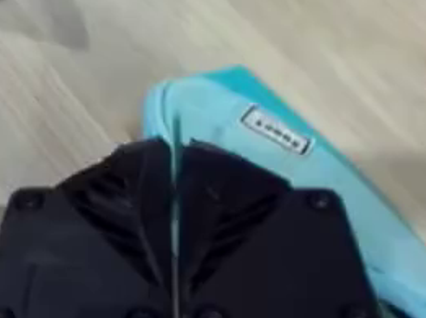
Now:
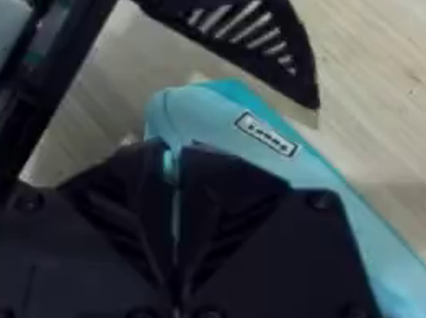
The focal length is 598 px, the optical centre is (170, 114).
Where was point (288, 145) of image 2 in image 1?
[300, 142]
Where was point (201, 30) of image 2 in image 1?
moved
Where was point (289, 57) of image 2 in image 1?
moved
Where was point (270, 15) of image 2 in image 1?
moved
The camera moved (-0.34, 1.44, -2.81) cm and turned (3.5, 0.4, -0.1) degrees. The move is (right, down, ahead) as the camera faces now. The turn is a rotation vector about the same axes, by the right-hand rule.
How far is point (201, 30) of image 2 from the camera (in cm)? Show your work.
Match in image 1: it moved, so can't triangulate
Depth by eye ≈ 23.9 cm
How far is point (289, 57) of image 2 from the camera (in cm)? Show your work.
Match in image 1: it moved, so can't triangulate
Depth by eye ≈ 25.1 cm
